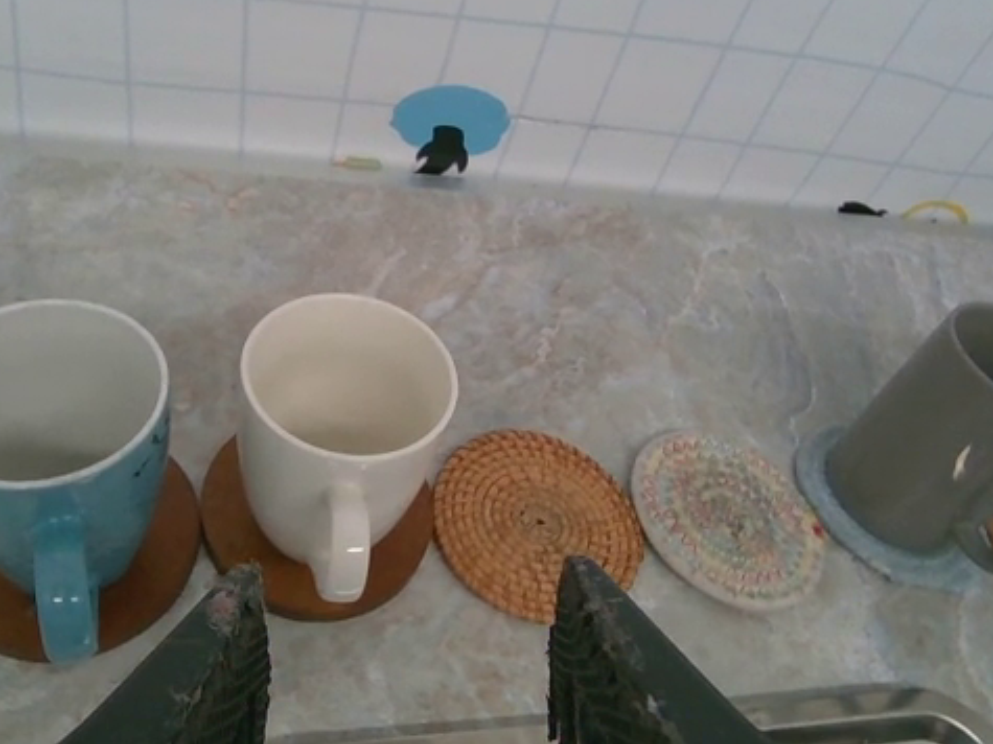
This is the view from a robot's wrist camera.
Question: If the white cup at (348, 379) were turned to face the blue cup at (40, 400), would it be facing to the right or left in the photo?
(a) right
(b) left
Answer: (b)

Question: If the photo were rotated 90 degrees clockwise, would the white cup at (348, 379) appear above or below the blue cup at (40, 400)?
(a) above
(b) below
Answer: (b)

